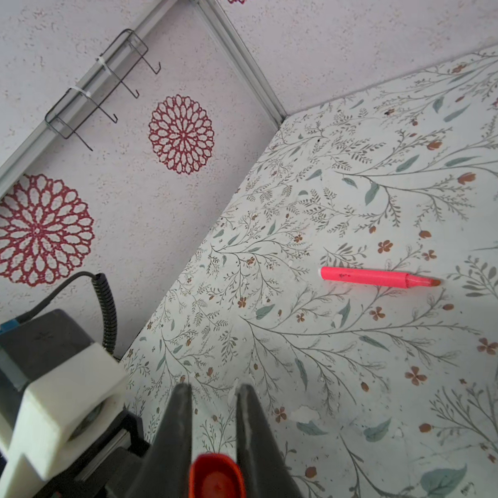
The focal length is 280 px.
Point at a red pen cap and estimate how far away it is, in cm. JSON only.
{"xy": [214, 474], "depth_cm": 6.2}
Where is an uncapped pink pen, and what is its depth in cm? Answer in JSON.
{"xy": [376, 277], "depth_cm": 29.4}
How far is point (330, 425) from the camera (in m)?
0.255
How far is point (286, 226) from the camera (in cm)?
46.7
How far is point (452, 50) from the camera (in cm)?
44.4
